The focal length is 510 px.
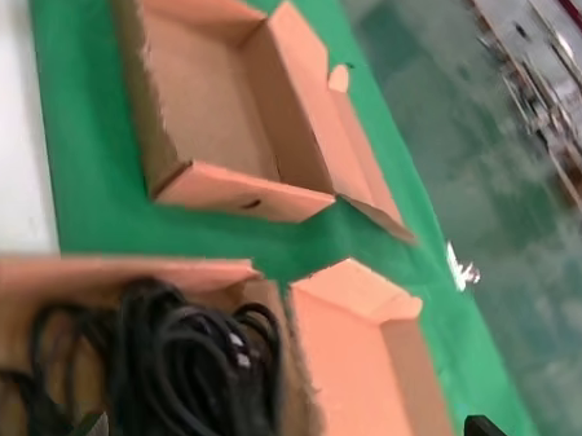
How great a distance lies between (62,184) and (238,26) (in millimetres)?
314

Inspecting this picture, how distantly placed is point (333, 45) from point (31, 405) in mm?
838

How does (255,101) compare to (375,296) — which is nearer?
(375,296)

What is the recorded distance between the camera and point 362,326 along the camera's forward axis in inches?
19.45

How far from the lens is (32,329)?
28.0 centimetres

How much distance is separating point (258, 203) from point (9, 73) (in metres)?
0.222

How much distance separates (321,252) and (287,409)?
21.4cm

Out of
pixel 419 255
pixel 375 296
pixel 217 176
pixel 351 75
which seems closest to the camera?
pixel 217 176

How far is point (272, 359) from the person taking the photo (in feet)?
1.181

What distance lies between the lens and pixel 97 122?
406mm

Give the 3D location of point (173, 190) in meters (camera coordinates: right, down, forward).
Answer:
(-0.090, -0.021, 0.388)

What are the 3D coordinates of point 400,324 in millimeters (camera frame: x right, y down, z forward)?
(113, 110, 529)

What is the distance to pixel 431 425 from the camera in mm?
475

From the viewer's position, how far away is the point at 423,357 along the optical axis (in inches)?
20.23

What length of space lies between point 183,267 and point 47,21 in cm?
27.1

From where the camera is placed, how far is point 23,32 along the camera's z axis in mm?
402

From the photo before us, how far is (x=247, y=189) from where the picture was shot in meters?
0.415

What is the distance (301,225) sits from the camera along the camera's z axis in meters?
0.535

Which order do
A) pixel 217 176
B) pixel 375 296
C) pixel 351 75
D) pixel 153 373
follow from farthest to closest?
pixel 351 75
pixel 375 296
pixel 217 176
pixel 153 373

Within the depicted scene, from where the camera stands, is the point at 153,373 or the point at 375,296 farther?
the point at 375,296

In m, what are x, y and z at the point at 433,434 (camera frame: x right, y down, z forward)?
(0.132, 0.199, 0.470)

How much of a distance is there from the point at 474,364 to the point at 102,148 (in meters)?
0.507

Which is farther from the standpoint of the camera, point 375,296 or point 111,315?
point 375,296
